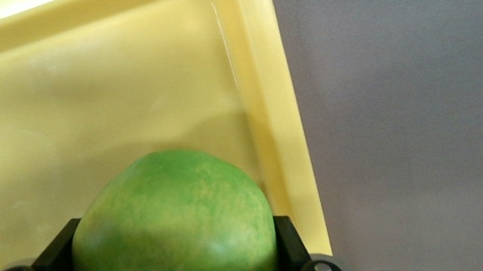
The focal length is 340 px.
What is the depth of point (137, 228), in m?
0.113
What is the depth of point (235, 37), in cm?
15.7
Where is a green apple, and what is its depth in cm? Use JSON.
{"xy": [176, 237], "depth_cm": 11.1}
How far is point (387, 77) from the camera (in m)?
0.177
